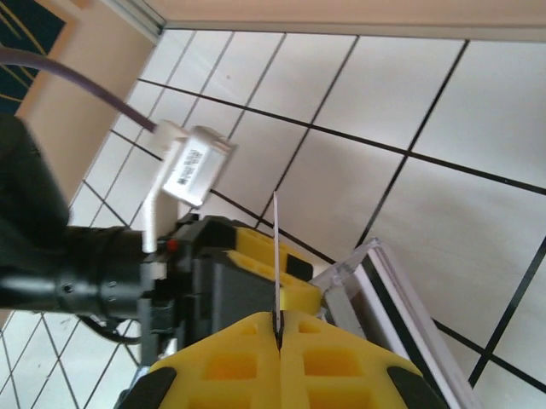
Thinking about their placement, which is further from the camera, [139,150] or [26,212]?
[139,150]

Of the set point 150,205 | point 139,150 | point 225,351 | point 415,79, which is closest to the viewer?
point 225,351

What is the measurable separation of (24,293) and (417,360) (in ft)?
0.708

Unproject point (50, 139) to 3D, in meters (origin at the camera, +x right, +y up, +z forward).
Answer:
(-0.400, 0.124, 0.602)

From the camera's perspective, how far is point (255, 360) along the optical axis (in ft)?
0.218

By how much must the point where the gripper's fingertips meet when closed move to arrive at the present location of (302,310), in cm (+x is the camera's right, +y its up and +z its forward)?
(1.5, -2.3, 9.7)

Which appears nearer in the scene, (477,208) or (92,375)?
(477,208)

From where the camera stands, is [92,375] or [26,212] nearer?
[26,212]

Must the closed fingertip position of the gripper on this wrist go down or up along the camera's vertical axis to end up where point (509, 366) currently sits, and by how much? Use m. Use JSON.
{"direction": "down", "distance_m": 0.052}

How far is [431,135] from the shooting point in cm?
24.8

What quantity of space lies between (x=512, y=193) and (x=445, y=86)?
9.7 cm

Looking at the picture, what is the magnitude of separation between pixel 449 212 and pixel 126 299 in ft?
0.693

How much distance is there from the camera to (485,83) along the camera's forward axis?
0.236m

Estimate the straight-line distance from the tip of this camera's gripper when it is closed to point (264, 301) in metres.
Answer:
0.084

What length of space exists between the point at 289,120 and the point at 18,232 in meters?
0.245

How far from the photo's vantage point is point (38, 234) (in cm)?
17.9

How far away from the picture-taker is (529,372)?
0.582 ft

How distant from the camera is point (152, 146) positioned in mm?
480

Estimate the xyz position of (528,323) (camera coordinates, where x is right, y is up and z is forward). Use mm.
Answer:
(141, -63, 183)

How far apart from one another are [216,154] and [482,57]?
21.0cm

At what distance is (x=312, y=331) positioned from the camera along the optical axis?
78 millimetres

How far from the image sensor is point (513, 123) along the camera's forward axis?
8.60 inches

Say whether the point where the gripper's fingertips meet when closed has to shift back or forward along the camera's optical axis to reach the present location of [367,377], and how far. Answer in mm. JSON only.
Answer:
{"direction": "back", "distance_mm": 34}

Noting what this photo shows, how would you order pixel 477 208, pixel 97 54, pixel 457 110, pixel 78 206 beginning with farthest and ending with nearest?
pixel 97 54
pixel 78 206
pixel 457 110
pixel 477 208

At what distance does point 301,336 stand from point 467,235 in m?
0.183

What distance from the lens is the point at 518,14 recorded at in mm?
228

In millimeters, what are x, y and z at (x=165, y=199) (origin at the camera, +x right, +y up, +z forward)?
(-63, 5, 197)
